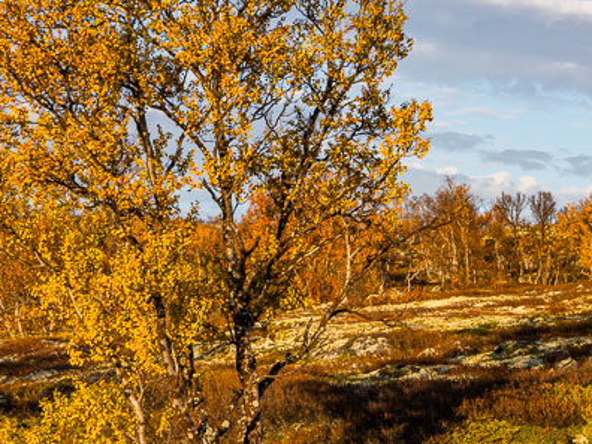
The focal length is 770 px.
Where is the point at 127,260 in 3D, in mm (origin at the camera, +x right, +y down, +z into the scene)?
(-2428, 564, 12066)

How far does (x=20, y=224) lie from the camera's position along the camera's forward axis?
43.7ft

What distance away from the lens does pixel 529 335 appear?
3423 cm

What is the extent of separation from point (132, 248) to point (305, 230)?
298 cm

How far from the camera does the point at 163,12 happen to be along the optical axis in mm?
13975

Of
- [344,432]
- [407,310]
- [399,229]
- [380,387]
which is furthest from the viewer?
[407,310]

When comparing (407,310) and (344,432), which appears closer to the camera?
(344,432)

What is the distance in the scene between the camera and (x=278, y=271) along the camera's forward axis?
14.2m

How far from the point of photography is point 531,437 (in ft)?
55.1

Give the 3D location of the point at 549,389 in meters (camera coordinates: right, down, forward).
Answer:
(6.96, 4.62, 20.48)

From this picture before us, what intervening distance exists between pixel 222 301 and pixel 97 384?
90.5 inches

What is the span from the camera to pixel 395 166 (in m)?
13.0

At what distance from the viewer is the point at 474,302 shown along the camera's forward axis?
58.4 metres

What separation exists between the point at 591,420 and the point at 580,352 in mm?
10892

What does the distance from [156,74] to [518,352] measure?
21.1m

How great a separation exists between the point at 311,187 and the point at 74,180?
394cm

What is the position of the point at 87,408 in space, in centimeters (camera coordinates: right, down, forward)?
(-307, 282, 1249)

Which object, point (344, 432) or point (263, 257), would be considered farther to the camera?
point (344, 432)

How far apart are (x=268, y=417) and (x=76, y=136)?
34.6ft

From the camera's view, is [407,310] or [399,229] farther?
[407,310]

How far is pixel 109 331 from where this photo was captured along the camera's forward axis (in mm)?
12459

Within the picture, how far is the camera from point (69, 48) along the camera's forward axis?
13.6m

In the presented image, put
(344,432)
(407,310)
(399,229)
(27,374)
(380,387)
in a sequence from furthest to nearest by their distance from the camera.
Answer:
(407,310)
(27,374)
(380,387)
(344,432)
(399,229)
